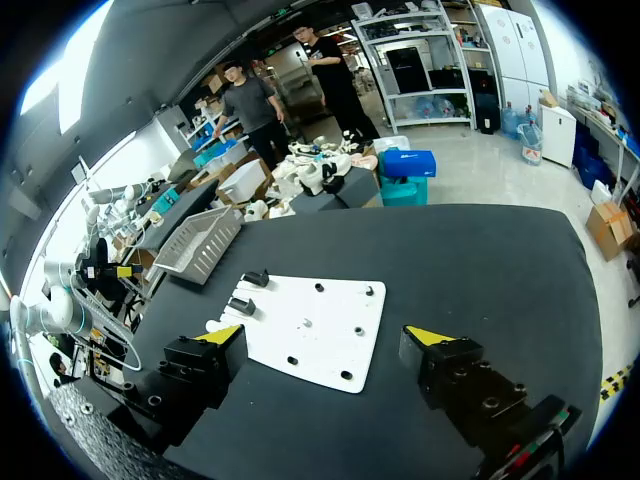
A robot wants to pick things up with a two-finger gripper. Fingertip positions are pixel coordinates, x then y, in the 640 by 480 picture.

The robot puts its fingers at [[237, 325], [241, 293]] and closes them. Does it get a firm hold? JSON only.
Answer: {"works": true}

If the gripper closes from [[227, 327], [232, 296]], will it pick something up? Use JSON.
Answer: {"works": false, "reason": "slips"}

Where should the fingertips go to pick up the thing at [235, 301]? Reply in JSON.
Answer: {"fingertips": [[237, 320], [253, 297]]}

